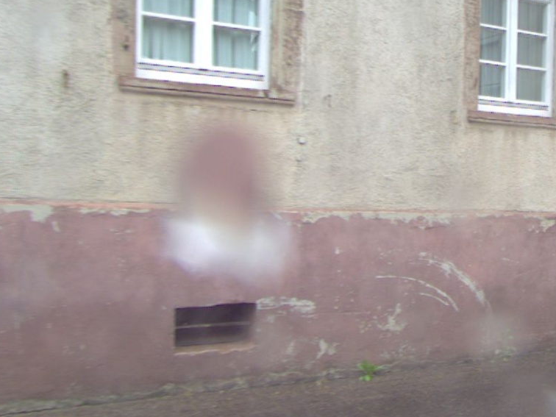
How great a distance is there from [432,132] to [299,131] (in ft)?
3.97

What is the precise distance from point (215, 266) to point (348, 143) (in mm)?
1357

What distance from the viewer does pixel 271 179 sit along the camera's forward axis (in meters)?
5.20

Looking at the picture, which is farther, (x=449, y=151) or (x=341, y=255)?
(x=449, y=151)

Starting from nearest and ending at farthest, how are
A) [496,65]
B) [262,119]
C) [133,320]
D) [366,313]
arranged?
[133,320] → [262,119] → [366,313] → [496,65]

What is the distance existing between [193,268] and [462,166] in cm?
244

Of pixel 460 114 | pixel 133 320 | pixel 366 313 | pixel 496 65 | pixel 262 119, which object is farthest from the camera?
pixel 496 65

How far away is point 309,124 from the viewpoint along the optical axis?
5291 millimetres

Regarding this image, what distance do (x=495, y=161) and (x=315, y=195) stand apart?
5.75ft

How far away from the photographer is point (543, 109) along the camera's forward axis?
21.4 ft

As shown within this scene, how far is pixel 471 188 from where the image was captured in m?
5.96

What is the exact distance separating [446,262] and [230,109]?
6.96 feet

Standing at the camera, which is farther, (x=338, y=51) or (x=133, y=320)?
(x=338, y=51)

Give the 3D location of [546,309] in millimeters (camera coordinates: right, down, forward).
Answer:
(2428, 872, 6346)

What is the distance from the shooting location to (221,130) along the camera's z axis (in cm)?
504

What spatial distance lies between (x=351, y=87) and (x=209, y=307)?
6.17 feet

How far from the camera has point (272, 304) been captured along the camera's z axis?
203 inches

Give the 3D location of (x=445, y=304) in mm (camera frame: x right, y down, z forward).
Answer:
(1369, 751, 5799)

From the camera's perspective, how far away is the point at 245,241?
16.7ft

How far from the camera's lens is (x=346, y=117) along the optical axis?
5.43 meters

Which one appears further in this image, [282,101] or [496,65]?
[496,65]

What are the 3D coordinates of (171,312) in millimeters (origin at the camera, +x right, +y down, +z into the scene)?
(-733, 705, 5157)

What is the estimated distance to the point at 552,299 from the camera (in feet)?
20.8
